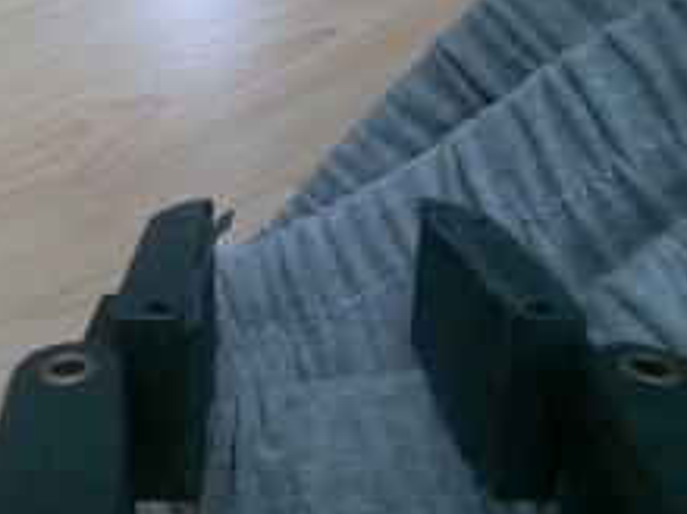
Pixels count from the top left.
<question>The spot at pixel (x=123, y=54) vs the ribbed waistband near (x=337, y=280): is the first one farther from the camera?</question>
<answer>yes</answer>
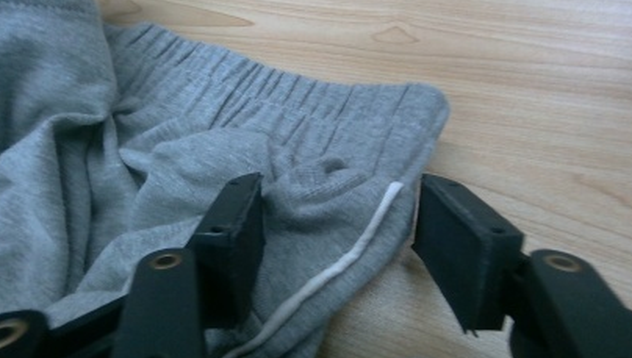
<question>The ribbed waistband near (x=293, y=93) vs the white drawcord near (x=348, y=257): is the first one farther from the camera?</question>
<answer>yes</answer>
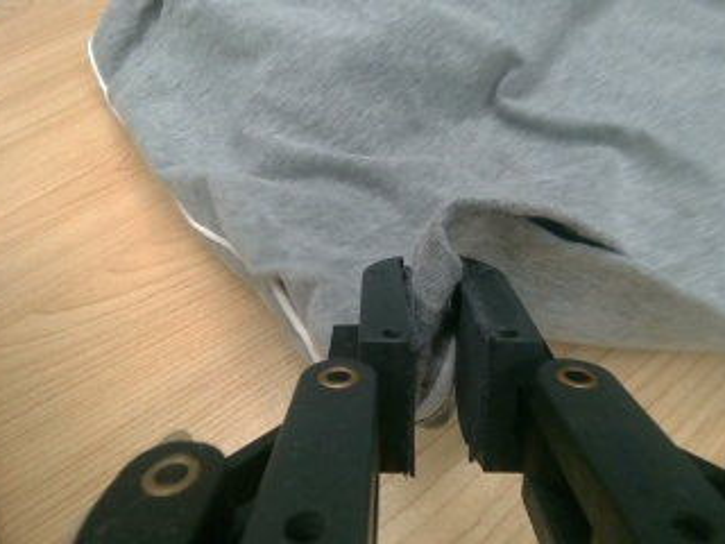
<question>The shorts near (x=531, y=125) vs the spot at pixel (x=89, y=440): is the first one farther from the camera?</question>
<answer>yes</answer>
